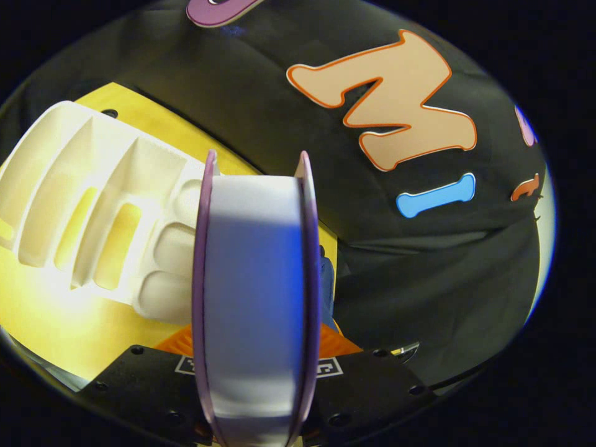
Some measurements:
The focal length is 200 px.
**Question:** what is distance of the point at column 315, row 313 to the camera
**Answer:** 2.6 in

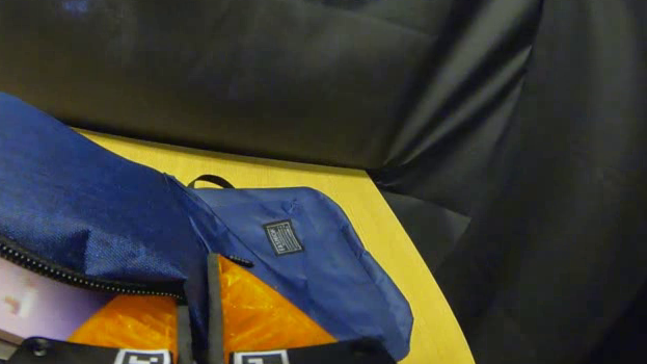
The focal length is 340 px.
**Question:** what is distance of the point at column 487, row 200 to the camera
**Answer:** 29.4 in

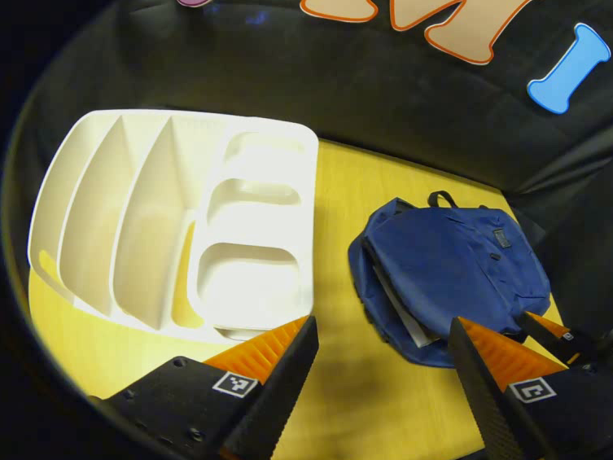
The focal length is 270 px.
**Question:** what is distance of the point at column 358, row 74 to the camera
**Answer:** 14.1 in

